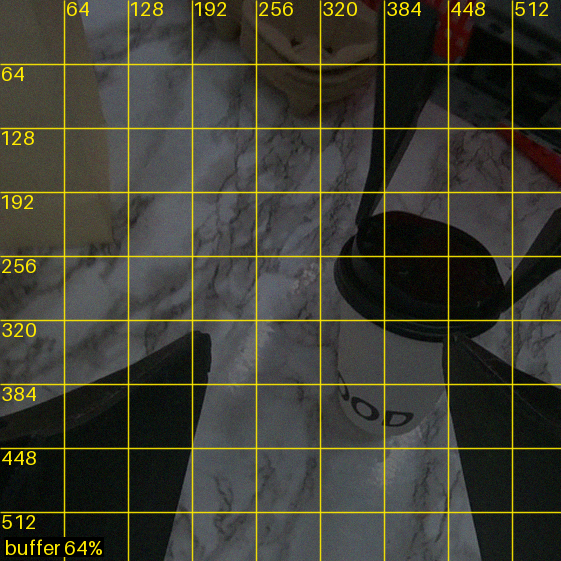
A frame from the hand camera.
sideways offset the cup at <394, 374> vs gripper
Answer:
right 3.2cm
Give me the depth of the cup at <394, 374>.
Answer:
approximately 23.9cm
